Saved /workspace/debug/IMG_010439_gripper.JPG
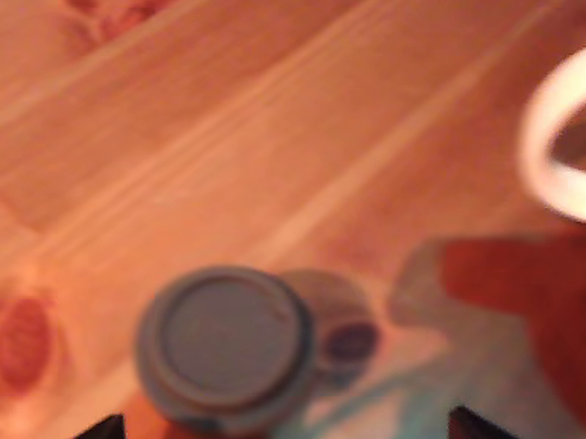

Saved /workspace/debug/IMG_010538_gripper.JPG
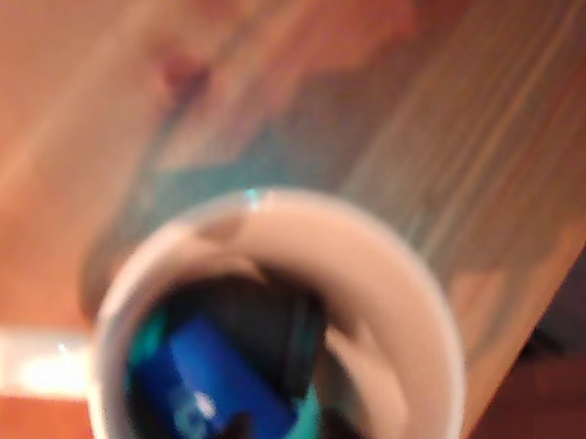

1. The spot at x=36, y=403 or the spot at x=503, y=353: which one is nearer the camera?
the spot at x=36, y=403
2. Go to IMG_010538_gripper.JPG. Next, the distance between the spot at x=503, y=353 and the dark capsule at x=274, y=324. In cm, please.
roughly 10cm
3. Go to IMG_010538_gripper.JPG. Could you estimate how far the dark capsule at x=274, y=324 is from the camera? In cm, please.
roughly 20cm
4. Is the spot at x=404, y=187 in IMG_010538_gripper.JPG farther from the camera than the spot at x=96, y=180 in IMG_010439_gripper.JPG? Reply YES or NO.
YES
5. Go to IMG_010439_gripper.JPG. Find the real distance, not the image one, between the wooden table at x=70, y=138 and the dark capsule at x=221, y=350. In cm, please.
roughly 11cm
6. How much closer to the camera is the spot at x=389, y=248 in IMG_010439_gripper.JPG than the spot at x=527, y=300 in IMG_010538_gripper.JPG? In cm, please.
7cm
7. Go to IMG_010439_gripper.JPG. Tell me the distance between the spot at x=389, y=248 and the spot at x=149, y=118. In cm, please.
roughly 9cm
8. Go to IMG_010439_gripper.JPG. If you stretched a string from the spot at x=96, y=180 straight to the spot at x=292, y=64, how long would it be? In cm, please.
roughly 8cm
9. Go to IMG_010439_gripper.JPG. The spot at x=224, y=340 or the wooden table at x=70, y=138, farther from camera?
the wooden table at x=70, y=138
